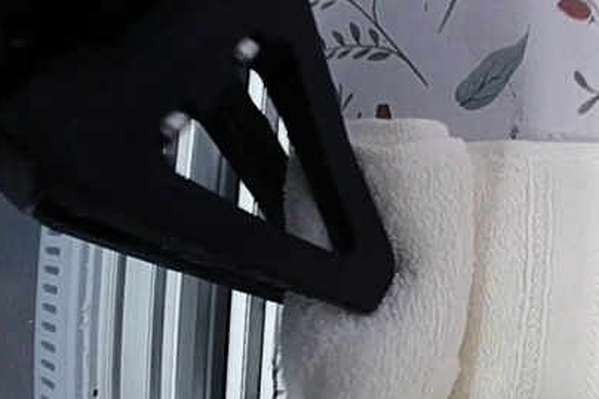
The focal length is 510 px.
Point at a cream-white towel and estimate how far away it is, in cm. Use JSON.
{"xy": [368, 378], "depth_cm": 10.8}
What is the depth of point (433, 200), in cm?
11.7
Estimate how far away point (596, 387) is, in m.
0.107
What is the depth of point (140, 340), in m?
0.213
